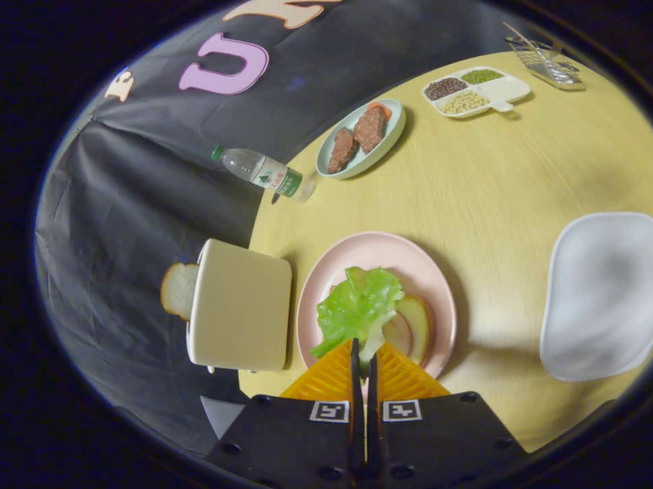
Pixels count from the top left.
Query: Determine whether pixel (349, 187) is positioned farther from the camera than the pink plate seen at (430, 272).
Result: Yes
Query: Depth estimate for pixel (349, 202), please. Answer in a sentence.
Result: The distance between the lens and pixel (349, 202) is 34.7cm.
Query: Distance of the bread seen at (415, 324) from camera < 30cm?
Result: Yes
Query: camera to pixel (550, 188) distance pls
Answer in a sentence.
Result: Pixel (550, 188) lies at roughly 11.8cm from the camera.
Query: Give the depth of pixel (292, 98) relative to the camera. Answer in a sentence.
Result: The distance from the camera to pixel (292, 98) is 56.7cm.
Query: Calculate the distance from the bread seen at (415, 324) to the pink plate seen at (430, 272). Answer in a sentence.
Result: The distance from the bread seen at (415, 324) to the pink plate seen at (430, 272) is 5.4cm.
